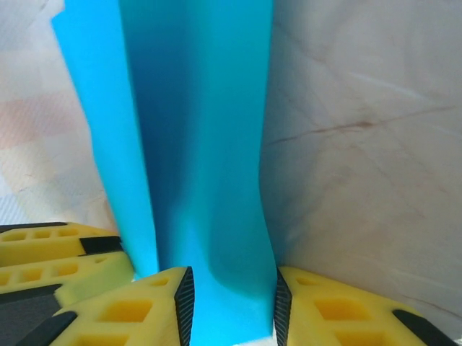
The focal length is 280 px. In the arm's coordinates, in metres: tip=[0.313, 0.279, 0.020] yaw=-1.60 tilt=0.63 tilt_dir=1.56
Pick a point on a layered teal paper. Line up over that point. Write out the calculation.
Layered teal paper: at (198, 53)
Going straight down, the gripper lands at: (246, 264)
Gap right in the image ~ -0.015 m
Gap up in the image ~ 0.069 m
Image right, in the arm's axes = (cos(yaw), sin(yaw)) = (cos(-1.60), sin(-1.60)) = (-0.029, -1.000)
Image up, in the arm's axes = (-sin(yaw), cos(yaw)) = (1.000, -0.029)
Move = gap right * image right + gap up * image up = -0.015 * (-0.029, -1.000) + 0.069 * (1.000, -0.029) = (0.069, 0.013) m
New position = tip + move = (0.313, 0.279) + (0.069, 0.013) = (0.382, 0.292) m
Distance to move = sqrt(0.069**2 + 0.013**2) = 0.070 m
Already lined up (within 0.02 m)? 0.070 >= 0.02, so no
